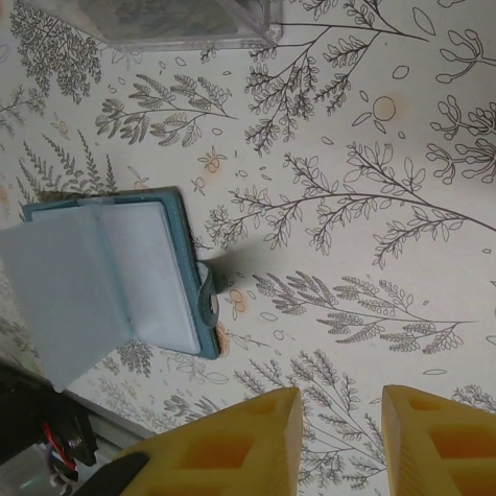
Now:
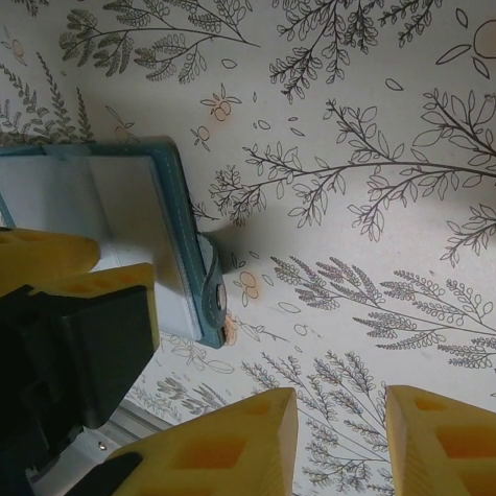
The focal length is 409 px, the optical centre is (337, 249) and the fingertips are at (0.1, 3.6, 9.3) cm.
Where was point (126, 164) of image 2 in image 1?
[142, 209]
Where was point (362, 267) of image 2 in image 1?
[319, 277]
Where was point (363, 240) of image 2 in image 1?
[318, 255]
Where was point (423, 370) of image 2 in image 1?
[372, 358]
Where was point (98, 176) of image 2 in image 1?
[119, 220]
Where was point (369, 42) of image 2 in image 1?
[308, 113]
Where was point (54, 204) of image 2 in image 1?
[83, 245]
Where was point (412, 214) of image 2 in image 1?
[349, 232]
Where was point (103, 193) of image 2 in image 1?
[123, 233]
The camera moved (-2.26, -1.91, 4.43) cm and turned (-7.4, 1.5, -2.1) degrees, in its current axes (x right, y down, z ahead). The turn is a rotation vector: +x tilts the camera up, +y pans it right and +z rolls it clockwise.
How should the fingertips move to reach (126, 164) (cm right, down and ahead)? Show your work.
In image 1: (142, 209)
Lens distortion: small
Without the rotation = (142, 209) rotated by (7.4, -1.5, 2.1) degrees = (127, 146)
Disparity in y = 146 - 164 = -18 px
Pixels from centre = 146 - 249 = -103 px
Depth = (focal length * move down - pixels from centre * move ahead) / disparity = (409 * (-1.91) - (-103) * 4.43) / (-18) = (-781.19 - (-456.29)) / (-18) = -324.9 / (-18) = 18.0 cm
Right of the camera = (x - centre x) * depth / focal length = (126 - 337) * 18.0 / 409 = -9.3 cm
Down from the camera = (y - centre y) * depth / focal length = (164 - 249) * 18.0 / 409 = -3.7 cm
From the fingertips = (right, down, depth) - fingertips = (-9.3, -3.7, 18.0) - (0.1, 3.6, 9.3) = (-9.4, -7.3, 8.7) cm
Between the fingers? no
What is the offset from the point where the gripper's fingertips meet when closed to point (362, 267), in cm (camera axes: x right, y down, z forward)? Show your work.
In image 1: (319, 277)
Lens distortion: small
Without the rotation = (319, 277) rotated by (7.4, -1.5, 2.1) degrees = (308, 223)
Disparity in x = 308 - 362 = -54 px
Pixels from centre = 308 - 337 = -29 px
Depth = (focal length * move right - pixels from centre * move ahead) / disparity = (409 * (-2.26) - (-29) * 4.43) / (-54) = (-924.34 - (-128.47)) / (-54) = -795.87 / (-54) = 14.7 cm
Right of the camera = (x - centre x) * depth / focal length = (362 - 337) * 14.7 / 409 = 0.9 cm
Down from the camera = (y - centre y) * depth / focal length = (267 - 249) * 14.7 / 409 = 0.6 cm
From the fingertips = (right, down, depth) - fingertips = (0.9, 0.6, 14.7) - (0.1, 3.6, 9.3) = (0.8, -3.0, 5.4) cm
Between the fingers? no
